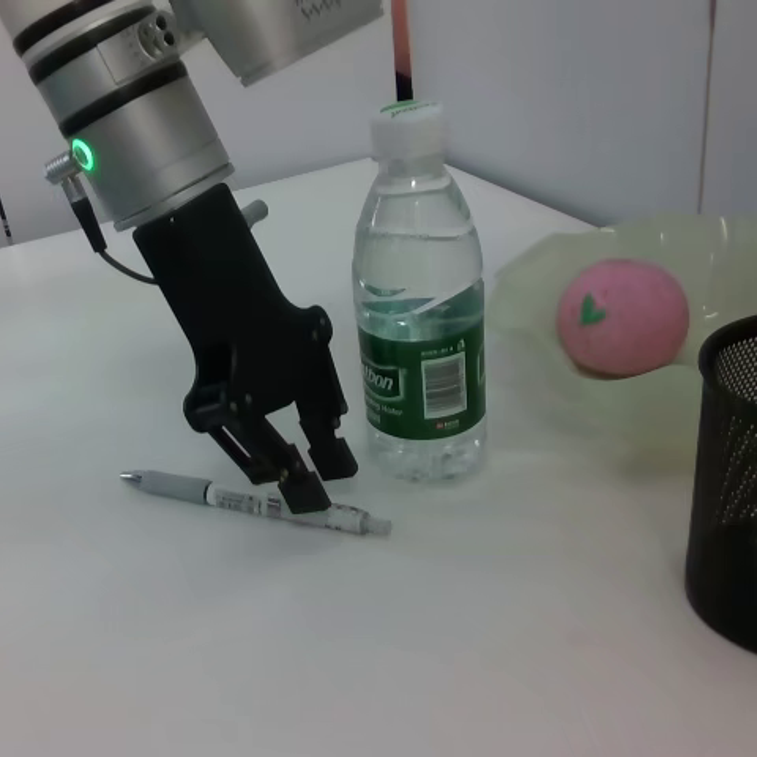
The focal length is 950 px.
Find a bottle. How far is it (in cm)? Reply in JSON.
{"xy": [418, 300], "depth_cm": 42.0}
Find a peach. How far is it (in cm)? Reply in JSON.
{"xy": [623, 319], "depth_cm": 50.5}
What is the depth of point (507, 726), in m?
0.34
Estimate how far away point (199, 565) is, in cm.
44.3
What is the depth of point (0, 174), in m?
0.88
